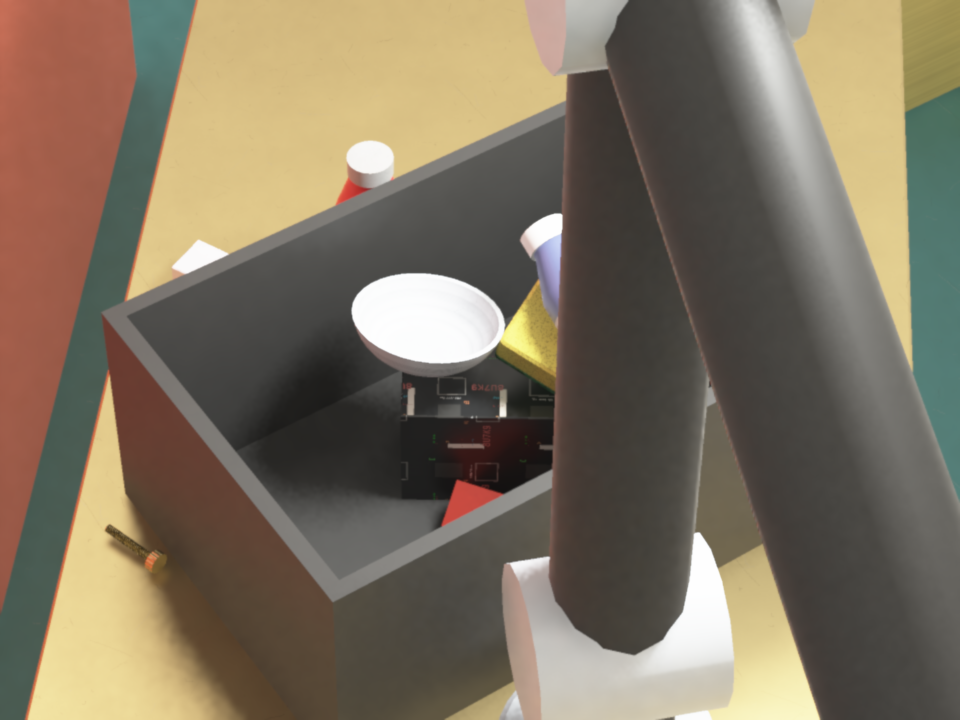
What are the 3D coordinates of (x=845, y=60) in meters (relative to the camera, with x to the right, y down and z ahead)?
(0.274, -0.225, 2.041)

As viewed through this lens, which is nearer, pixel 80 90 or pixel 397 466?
pixel 397 466

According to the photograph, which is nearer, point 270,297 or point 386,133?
point 270,297

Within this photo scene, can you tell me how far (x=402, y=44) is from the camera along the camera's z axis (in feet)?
6.717

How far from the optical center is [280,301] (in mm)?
1699

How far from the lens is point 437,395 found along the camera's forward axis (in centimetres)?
169.6

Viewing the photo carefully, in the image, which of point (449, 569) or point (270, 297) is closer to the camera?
point (449, 569)

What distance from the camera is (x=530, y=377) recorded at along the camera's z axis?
5.524ft

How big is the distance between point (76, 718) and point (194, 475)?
16.7 centimetres

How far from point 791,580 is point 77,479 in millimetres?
1915

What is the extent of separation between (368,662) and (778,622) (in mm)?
288

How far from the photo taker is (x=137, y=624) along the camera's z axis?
5.512ft

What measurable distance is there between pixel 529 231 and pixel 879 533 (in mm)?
668

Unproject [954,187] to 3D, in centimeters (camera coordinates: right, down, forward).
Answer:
(55.3, -20.1, 317.3)

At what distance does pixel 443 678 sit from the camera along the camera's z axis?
1.603 metres

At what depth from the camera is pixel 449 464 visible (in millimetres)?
1719

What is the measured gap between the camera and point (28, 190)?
2.730 meters
